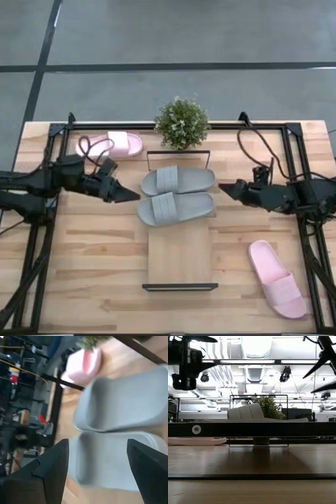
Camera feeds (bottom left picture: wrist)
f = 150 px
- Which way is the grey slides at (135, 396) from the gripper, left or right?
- Right.
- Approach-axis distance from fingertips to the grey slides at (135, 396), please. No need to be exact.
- Roughly 5 inches.
